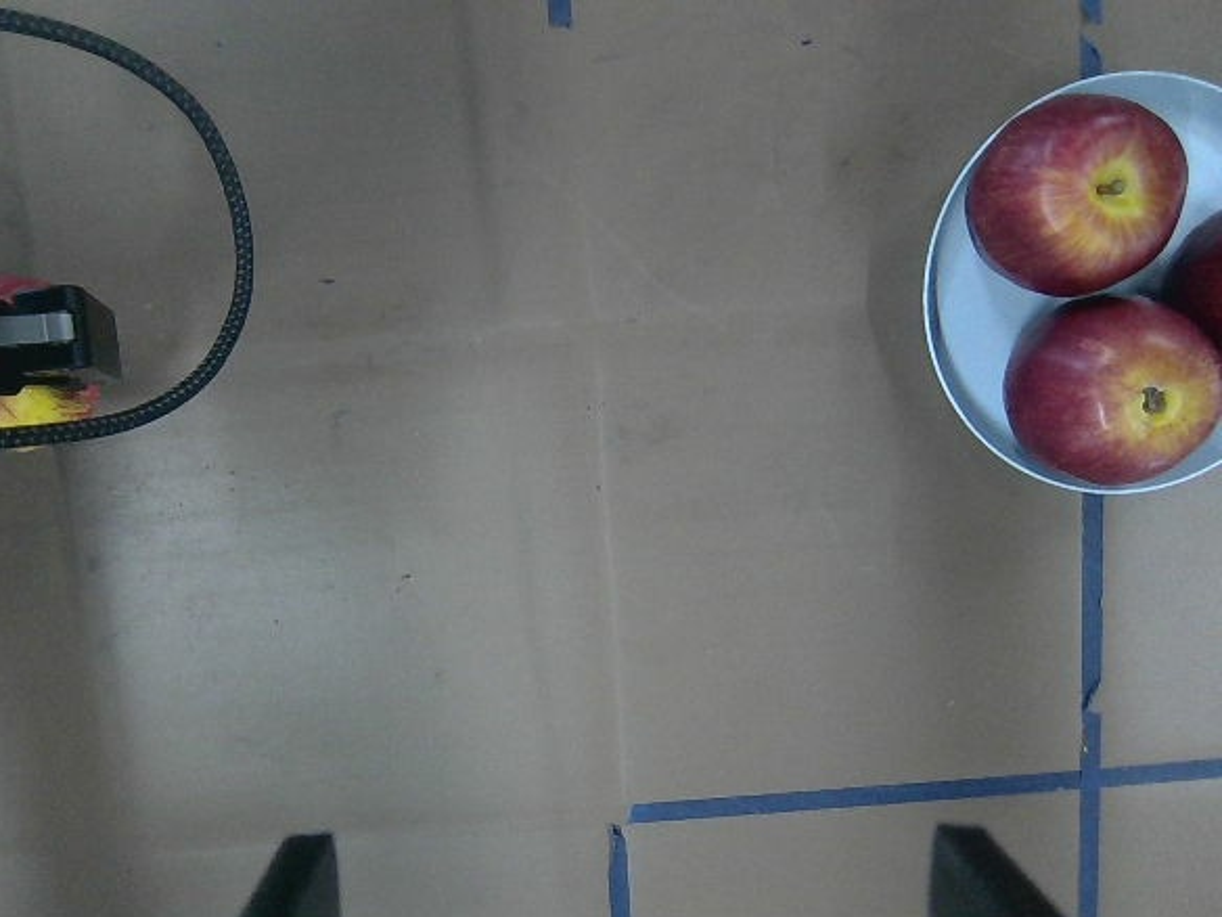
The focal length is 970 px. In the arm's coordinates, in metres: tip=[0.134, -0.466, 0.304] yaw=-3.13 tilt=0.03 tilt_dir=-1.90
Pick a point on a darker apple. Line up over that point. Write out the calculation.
Darker apple: pixel (1076, 197)
Where the gripper would land: (581, 578)
Error right in the image ≈ 0.190 m
Error up in the image ≈ 0.155 m
Image right, in the arm's axes = (cos(yaw), sin(yaw)) = (cos(-3.13), sin(-3.13)) = (-1.000, -0.012)
Image up, in the arm's axes = (-sin(yaw), cos(yaw)) = (0.012, -1.000)
Move = error right · image right + error up · image up = 0.190 · (-1.000, -0.012) + 0.155 · (0.012, -1.000) = (-0.188, -0.157) m
New position = tip + move = (0.134, -0.466) + (-0.188, -0.157) = (-0.054, -0.623) m
Length of the move = √((-0.188)² + (-0.157)²) = 0.245 m
Lined up before the move (within 0.02 m)? 0.245 ≥ 0.02, so no
